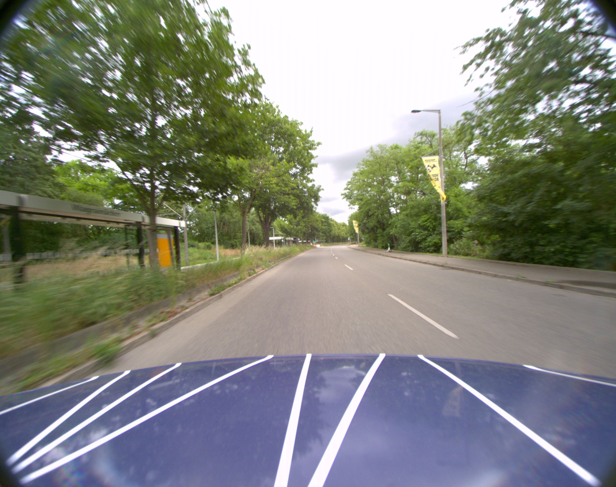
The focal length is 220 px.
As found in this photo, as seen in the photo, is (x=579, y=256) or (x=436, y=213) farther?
(x=436, y=213)

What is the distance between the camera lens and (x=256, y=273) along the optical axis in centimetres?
1139

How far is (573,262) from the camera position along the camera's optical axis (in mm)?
8442

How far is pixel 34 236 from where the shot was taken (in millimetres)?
16998

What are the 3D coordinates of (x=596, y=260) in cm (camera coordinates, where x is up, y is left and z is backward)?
(-59, -1015, -759)

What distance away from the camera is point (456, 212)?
17.8 meters

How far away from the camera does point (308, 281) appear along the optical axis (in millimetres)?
9454

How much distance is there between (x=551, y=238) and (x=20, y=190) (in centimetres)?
3114

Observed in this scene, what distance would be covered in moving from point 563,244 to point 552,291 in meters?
3.77

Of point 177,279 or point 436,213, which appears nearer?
point 177,279

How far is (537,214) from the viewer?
872 centimetres

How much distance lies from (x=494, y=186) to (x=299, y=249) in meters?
29.8

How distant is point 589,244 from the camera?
8248 mm

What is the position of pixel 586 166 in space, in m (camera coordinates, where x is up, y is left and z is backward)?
(2.55, -9.23, -7.19)

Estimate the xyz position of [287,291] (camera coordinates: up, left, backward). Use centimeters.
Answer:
(-173, 73, -776)

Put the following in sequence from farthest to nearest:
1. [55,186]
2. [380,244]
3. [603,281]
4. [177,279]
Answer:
[380,244] → [55,186] → [603,281] → [177,279]

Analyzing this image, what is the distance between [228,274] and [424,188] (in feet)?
80.7

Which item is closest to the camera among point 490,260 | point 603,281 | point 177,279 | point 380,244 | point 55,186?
point 177,279

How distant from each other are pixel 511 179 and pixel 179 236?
45.5 metres

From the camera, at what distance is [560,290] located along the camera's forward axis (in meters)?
6.22

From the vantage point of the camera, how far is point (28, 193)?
15.9m

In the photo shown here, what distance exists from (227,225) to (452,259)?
43.1 meters

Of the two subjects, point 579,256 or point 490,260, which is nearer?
point 579,256
